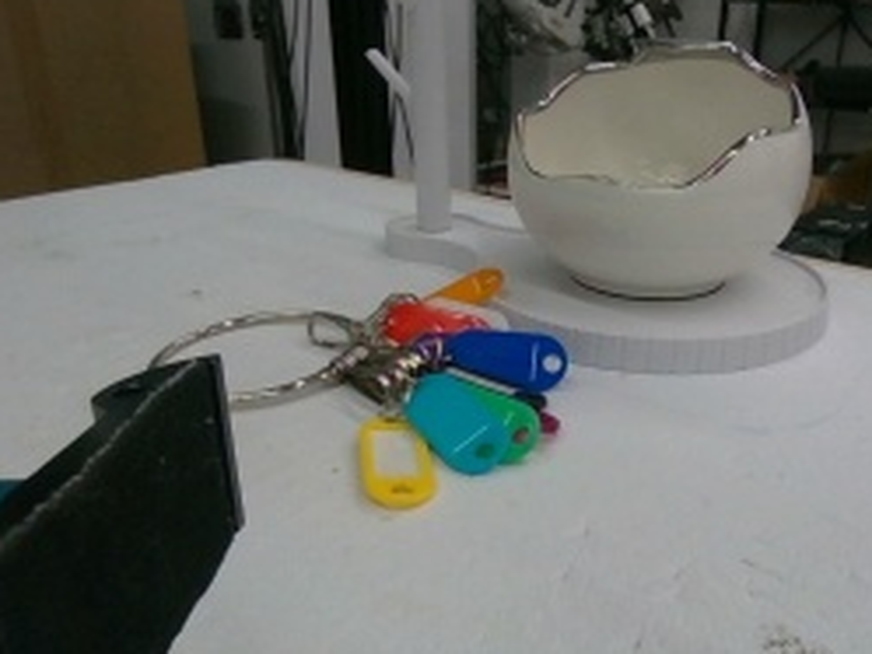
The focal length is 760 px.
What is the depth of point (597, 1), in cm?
282.4
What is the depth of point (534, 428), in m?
0.25
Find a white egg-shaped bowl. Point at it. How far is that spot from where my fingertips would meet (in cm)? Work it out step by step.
Where the fingertips would meet: at (573, 411), depth ≈ 11.2 cm
White egg-shaped bowl: at (660, 152), depth ≈ 37.6 cm
Forward = object depth - fingertip depth = 37.6 - 11.2 = 26.4 cm
Right of the fingertips ≈ 6.4 cm
Down from the fingertips ≈ -10.9 cm
Straight-line distance = √(forward² + right² + down²) = √(26.4² + 6.4² + (-10.9)²) = 29.3 cm
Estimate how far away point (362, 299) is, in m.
0.39
